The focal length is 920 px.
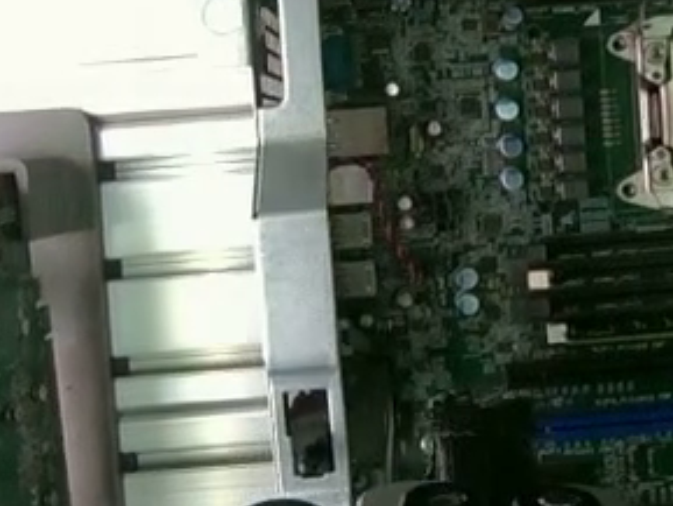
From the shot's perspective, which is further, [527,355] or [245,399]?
[245,399]

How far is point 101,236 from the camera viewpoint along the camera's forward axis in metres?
0.380

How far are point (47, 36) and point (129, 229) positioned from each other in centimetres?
8.4

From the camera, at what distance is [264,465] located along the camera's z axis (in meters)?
0.386

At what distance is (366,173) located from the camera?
0.324 m

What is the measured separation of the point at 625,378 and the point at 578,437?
0.029m

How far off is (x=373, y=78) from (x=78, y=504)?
0.209m

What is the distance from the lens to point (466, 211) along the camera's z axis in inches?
13.73

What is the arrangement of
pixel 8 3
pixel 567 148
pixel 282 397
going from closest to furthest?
pixel 282 397 → pixel 567 148 → pixel 8 3

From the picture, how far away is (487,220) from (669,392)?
9.8 centimetres

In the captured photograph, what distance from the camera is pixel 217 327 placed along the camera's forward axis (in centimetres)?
38.1

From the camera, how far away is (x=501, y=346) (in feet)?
1.160

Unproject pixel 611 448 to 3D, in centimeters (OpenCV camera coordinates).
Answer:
(10.7, 7.6, 35.6)

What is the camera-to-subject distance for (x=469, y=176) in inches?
13.65

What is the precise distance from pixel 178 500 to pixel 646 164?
0.231 m

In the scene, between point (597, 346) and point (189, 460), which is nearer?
point (597, 346)

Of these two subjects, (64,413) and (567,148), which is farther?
(64,413)

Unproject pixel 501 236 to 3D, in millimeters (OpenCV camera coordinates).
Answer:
(64, -6, 349)

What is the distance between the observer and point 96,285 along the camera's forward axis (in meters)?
0.381

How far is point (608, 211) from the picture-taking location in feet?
1.127

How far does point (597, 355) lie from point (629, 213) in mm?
56

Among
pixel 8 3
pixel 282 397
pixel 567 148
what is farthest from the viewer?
pixel 8 3

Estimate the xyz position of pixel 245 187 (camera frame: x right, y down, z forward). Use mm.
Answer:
(-35, -27, 372)
